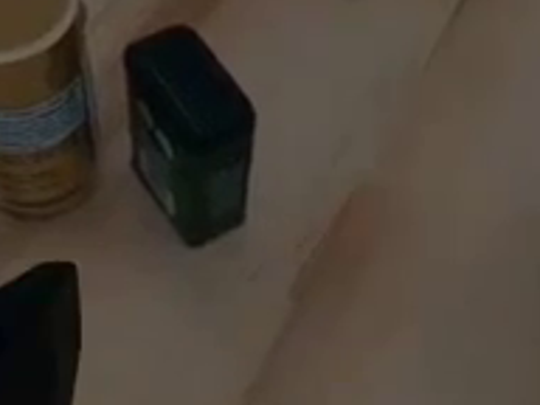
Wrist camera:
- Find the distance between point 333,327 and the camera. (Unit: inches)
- Approx. 15.5 in.
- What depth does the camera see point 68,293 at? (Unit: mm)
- Approx. 101 mm.
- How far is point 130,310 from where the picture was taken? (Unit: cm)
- Approx. 39.3 cm.
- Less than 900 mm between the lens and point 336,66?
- Yes.
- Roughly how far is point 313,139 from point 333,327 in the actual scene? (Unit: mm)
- Approx. 98 mm.
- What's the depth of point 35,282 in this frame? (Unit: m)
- Approx. 0.097 m.
